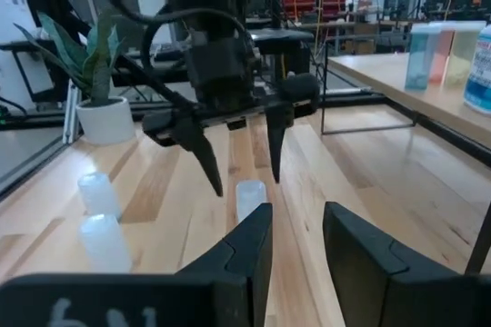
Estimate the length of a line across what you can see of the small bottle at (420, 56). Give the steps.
Physical span ≈ 2.1 cm
Edges: (409, 55), (431, 58)
Span in the image = √((431 - 409)² + (58 - 55)²) = 22 px
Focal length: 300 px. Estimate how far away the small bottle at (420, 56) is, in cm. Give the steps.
Depth = focal length · physical span / span in the image = 300 · 2.1 / 22 = 28.6 cm
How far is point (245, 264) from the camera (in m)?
0.063
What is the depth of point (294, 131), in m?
0.615
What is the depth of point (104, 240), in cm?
26.6
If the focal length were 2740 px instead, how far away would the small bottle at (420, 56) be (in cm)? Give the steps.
Depth = focal length · physical span / span in the image = 2740 · 2.1 / 22 = 261.5 cm
